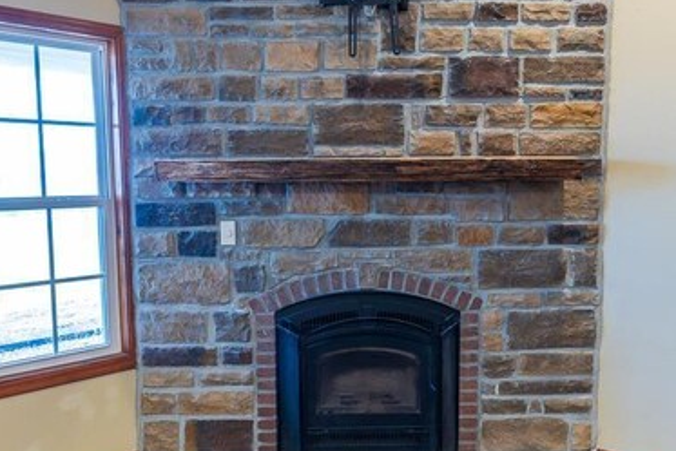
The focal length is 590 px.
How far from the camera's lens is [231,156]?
9.23 feet

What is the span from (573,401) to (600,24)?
1827mm

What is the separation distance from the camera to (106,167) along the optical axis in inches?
114

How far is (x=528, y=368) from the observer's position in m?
2.81

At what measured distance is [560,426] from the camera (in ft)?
9.23

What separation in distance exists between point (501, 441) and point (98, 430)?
194 centimetres

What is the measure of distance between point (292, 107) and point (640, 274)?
5.97ft

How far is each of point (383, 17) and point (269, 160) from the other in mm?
864

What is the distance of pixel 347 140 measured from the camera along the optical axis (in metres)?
2.79

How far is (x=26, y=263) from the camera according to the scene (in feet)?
8.85

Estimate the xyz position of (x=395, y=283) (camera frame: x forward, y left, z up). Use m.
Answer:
(2.79, -0.28, -0.28)

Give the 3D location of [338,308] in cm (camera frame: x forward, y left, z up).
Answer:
(279, -1, -40)

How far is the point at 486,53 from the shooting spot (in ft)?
9.05

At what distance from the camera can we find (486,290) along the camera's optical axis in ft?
9.21

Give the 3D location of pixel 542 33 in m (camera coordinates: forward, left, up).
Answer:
(2.75, -0.97, 0.91)

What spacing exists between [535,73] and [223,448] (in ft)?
7.74

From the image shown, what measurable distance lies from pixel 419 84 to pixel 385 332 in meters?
1.18

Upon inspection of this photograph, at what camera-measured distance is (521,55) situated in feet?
9.04
